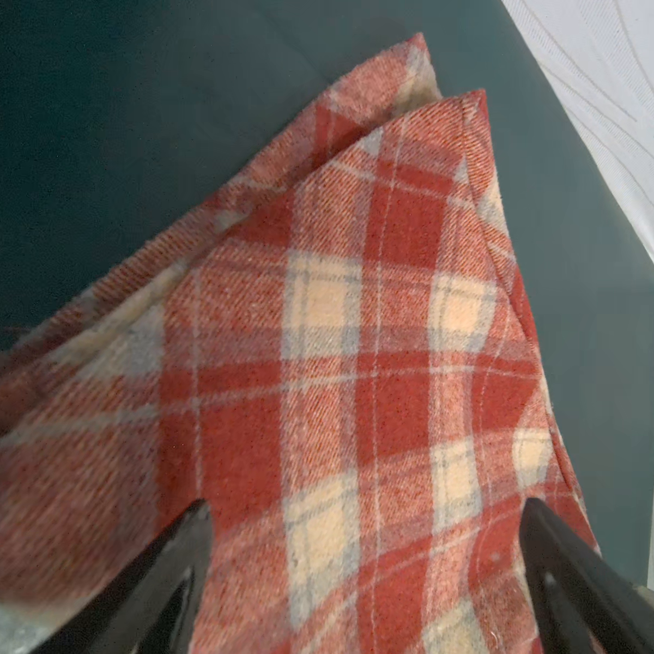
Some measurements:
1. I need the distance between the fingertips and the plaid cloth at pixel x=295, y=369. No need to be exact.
0.07 m
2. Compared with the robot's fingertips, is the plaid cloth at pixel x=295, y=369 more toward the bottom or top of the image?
top
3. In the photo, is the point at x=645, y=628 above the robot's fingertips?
no
